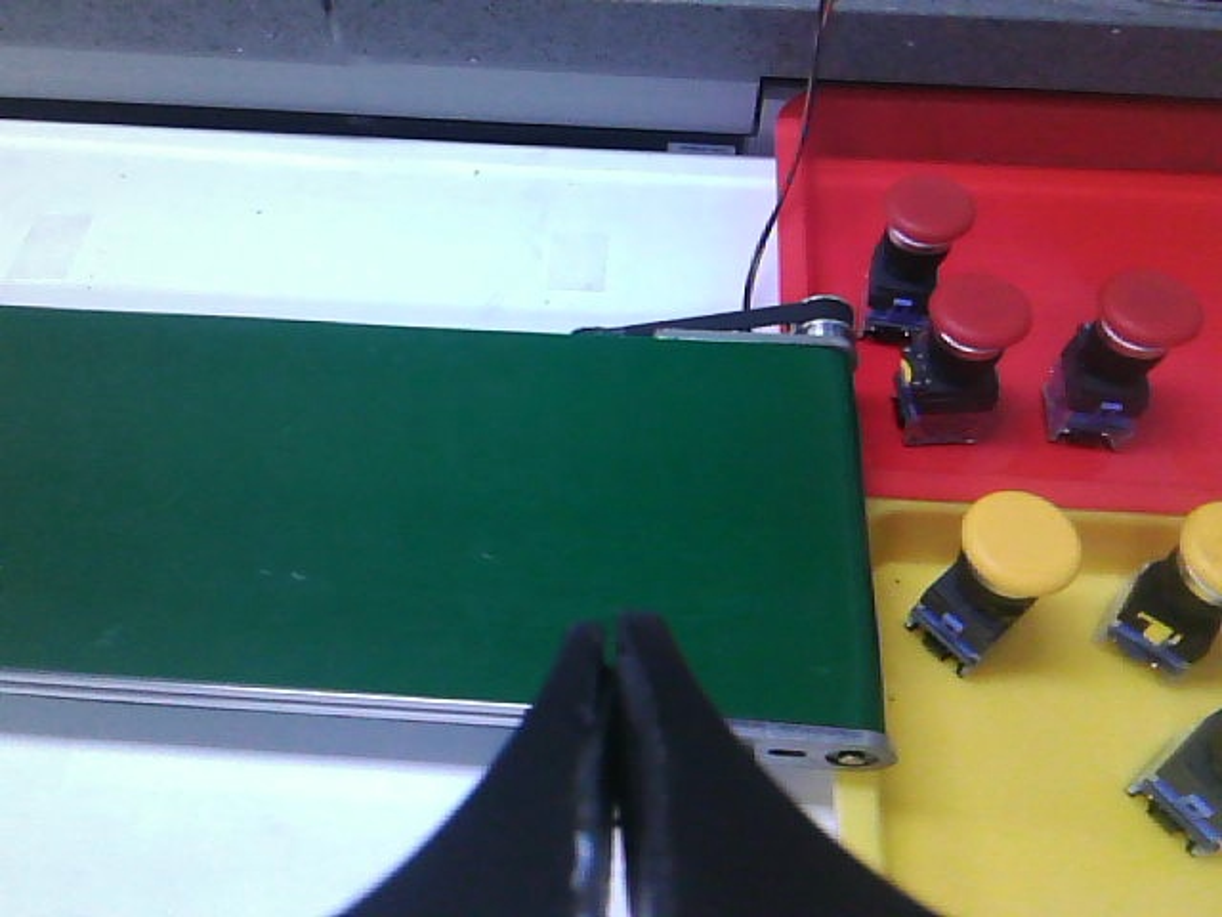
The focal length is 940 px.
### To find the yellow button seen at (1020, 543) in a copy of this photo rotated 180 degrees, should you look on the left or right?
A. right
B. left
B

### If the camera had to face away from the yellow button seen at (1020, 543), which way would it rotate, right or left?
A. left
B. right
A

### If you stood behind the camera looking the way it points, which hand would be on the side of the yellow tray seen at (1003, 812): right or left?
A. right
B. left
A

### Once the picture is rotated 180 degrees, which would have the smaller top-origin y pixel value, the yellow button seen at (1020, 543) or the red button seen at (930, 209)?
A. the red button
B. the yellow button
B

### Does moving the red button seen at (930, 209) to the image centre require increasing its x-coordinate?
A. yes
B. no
B

